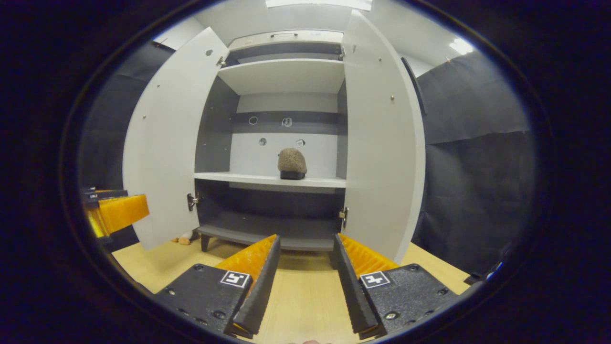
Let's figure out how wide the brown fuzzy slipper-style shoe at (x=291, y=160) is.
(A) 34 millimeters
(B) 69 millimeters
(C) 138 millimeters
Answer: B
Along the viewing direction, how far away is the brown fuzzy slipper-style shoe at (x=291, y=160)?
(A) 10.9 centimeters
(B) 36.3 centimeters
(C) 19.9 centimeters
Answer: B
